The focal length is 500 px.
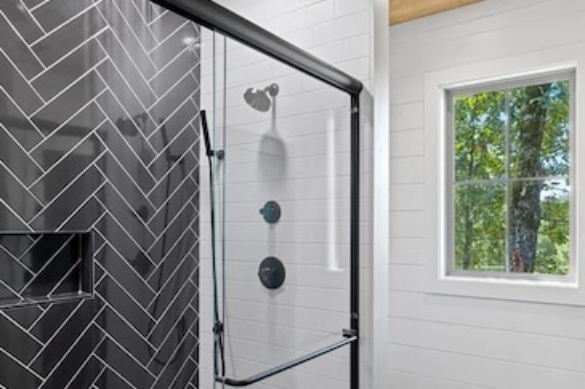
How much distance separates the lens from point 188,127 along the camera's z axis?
2063 millimetres

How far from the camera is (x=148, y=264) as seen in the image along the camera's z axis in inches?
85.3

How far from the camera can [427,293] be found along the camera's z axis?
107 inches

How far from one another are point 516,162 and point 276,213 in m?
1.48

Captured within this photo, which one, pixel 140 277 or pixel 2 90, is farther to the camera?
pixel 140 277

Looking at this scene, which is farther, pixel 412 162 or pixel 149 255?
pixel 412 162

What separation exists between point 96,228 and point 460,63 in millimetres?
2005

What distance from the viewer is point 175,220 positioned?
213 centimetres

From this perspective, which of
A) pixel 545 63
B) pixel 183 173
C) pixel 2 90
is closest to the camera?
pixel 2 90

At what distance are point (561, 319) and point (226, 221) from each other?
1717mm

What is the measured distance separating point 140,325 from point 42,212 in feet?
2.11

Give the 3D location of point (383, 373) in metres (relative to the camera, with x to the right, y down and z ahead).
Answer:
(0.38, 0.76, 2.03)

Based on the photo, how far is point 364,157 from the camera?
2.03m

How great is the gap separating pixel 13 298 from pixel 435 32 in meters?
2.41

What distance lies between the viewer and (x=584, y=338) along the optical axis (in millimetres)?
2265

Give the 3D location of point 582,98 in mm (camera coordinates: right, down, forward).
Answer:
(1337, -438, 2319)

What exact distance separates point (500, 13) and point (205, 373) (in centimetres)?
224

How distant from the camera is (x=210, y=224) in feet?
5.80

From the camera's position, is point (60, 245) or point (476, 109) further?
point (476, 109)

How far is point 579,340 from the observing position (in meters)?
2.28

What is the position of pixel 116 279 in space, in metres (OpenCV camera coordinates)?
(-0.74, 0.36, 2.06)

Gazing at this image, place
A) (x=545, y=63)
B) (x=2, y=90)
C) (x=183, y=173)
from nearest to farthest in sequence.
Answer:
(x=2, y=90), (x=183, y=173), (x=545, y=63)

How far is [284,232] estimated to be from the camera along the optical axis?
1.81m
